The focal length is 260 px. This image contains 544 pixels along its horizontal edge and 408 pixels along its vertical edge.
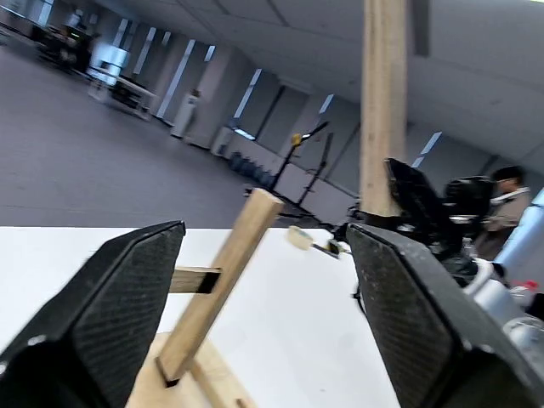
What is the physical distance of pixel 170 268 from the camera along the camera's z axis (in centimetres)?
9.3

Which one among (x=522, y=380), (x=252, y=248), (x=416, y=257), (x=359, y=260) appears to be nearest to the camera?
(x=522, y=380)

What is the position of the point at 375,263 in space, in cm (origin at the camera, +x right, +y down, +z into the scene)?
(3.1, 1.4, 7.7)

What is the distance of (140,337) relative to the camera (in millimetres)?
72

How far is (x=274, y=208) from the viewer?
232 mm

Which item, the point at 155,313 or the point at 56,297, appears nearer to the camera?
the point at 56,297

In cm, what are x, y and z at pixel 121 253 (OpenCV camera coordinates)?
(-3.8, 0.9, 6.6)

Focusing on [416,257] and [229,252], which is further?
[229,252]

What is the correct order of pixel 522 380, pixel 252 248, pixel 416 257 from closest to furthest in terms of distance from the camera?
pixel 522 380 → pixel 416 257 → pixel 252 248

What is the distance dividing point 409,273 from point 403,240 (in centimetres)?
1.6

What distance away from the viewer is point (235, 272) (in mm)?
238

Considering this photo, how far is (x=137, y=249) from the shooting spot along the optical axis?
7.0 cm

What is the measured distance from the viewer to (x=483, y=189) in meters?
0.250

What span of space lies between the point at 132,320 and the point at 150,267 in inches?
0.61

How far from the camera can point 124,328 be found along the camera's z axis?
0.210ft

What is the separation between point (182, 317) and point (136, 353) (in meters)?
0.216

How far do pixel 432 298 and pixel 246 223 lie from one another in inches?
7.61

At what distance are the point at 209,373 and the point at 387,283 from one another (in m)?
0.308

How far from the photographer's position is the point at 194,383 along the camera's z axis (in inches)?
11.45

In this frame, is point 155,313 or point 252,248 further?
point 252,248

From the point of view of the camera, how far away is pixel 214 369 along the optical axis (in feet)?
1.057

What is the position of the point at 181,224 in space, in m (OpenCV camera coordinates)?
(-0.035, 0.003, 0.100)

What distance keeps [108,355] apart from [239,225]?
0.186 meters
